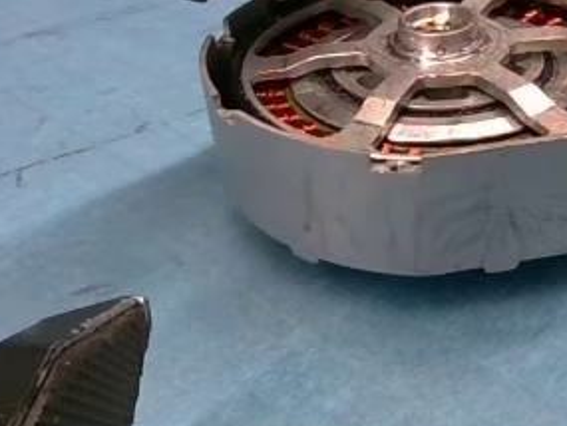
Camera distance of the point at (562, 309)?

Approx. 13.9 cm

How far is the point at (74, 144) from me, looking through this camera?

Approx. 21.1 cm

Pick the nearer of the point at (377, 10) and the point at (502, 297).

The point at (502, 297)

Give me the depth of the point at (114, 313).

Approx. 9.6 cm

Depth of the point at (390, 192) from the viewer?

Approx. 12.8 cm

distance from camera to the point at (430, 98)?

Approx. 15.0 cm

